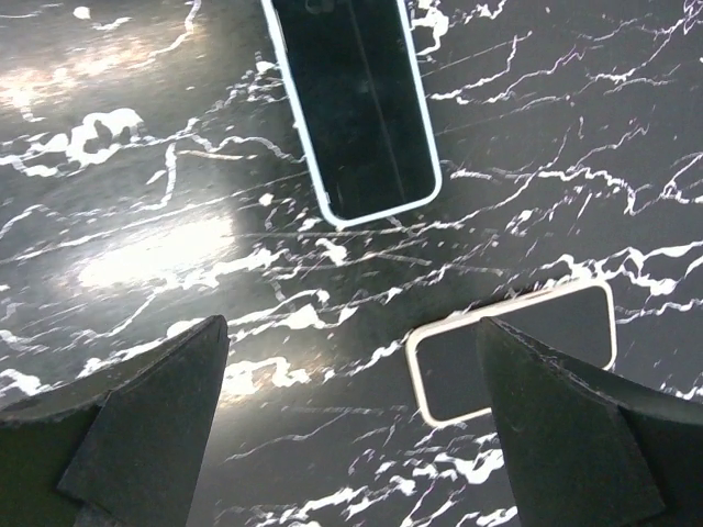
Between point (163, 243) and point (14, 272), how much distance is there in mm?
87

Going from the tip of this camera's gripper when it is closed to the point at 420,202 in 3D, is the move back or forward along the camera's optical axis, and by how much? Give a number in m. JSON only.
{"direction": "forward", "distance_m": 0.118}

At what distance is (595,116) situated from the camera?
11.23 inches

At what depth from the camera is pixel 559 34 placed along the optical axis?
0.884ft

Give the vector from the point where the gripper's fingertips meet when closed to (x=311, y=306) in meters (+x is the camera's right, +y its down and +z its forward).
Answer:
(-0.028, 0.006, 0.135)

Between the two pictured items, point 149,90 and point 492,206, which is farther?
point 492,206

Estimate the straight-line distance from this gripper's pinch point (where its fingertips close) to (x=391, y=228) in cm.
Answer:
14.1

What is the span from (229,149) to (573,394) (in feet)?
0.75

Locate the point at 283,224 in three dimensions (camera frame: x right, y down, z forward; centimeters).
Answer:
(-4.5, -2.7, 27.0)

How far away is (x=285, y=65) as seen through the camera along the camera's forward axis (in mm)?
240

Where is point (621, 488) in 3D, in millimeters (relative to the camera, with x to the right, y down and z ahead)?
(43, 35, 68)

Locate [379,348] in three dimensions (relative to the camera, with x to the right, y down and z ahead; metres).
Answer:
(0.016, 0.056, 0.299)

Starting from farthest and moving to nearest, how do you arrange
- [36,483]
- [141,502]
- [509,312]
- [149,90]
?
[509,312], [149,90], [141,502], [36,483]

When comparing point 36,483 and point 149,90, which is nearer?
point 36,483

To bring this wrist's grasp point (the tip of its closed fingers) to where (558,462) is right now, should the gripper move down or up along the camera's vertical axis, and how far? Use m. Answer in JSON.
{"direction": "down", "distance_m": 0.021}

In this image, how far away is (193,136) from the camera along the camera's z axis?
0.25 metres

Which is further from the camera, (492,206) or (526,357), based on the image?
(492,206)

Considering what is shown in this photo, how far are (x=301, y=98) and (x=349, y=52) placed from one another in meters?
0.04

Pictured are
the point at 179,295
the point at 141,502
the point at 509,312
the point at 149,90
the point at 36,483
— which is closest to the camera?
the point at 36,483

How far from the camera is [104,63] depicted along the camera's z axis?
0.770 ft

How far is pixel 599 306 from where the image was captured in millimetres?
307

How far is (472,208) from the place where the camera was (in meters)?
0.29

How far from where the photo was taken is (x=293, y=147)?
0.854ft

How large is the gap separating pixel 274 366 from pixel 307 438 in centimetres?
6.1

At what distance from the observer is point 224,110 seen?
25.0 centimetres

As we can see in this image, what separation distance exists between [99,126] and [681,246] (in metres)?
0.40

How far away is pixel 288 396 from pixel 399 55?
0.751ft
